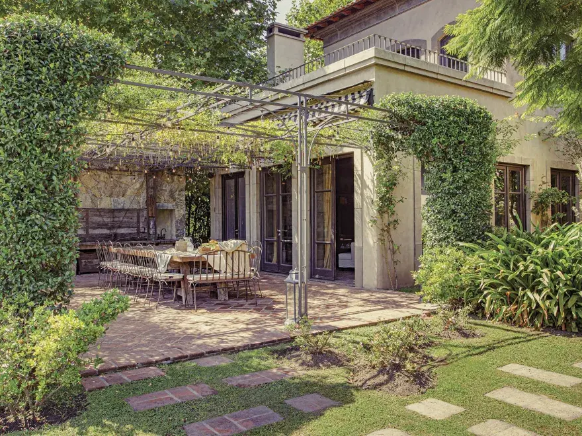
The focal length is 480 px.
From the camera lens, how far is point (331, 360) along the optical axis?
444cm

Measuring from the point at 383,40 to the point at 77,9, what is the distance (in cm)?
807

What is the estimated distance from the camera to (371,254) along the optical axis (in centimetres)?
877

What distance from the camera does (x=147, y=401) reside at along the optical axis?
11.4 feet

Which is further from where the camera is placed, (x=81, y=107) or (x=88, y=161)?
(x=88, y=161)

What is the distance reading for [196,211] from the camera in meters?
16.5

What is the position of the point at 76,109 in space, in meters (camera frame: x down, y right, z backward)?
(-0.86, -1.71, -3.84)

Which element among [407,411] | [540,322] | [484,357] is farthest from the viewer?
[540,322]

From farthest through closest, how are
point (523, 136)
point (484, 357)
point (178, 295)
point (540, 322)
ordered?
point (523, 136), point (178, 295), point (540, 322), point (484, 357)

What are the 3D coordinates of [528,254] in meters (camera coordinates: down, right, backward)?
(0.45, 3.00, -6.01)

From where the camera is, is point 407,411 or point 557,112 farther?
point 557,112

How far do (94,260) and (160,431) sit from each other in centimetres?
1022

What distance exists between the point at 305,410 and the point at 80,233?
11.1 m

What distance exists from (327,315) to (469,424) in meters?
3.35

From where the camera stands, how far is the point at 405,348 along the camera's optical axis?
422cm

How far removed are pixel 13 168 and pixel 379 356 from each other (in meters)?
3.23

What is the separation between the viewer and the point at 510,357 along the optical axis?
450 centimetres

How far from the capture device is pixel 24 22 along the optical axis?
3.58m

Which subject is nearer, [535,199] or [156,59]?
[535,199]

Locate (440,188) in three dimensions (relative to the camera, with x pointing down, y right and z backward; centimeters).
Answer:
(-43, 216, -692)

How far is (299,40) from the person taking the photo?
11.4m

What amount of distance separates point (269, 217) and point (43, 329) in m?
9.00

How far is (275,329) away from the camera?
558 centimetres
